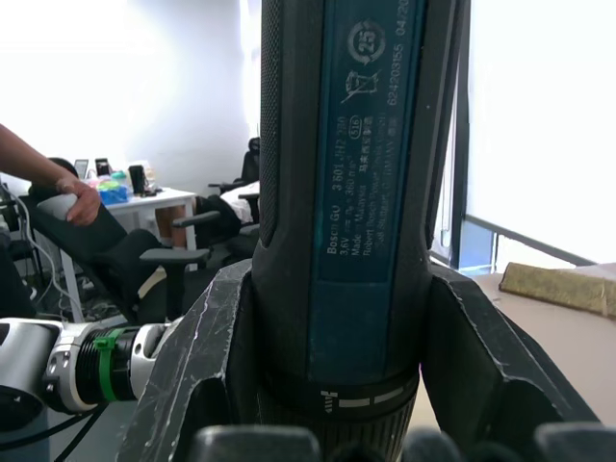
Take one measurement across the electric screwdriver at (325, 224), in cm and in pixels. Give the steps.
Real span: about 2.9 cm
Endpoints: (261, 222), (423, 229)
Apparent span = sqrt((423 - 261)^2 + (229 - 222)^2) = 162 px
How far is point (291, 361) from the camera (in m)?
0.074
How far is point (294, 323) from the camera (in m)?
0.071
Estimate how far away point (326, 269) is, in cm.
6.7
